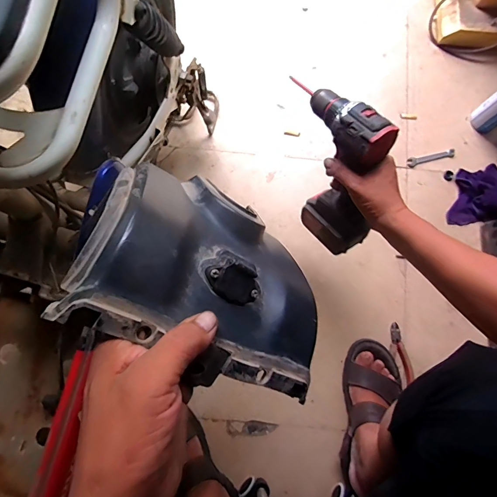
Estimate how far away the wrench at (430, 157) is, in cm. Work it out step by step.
Edges: (406, 164), (454, 153)
Real span across the line of sight ≈ 12.0 cm
Span in the image = √((454 - 406)² + (164 - 153)²) = 49 px
Focal length ≈ 350 px
Distance from the camera = focal length · real span / span in the image = 350 · 12.0 / 49 = 85.7 cm
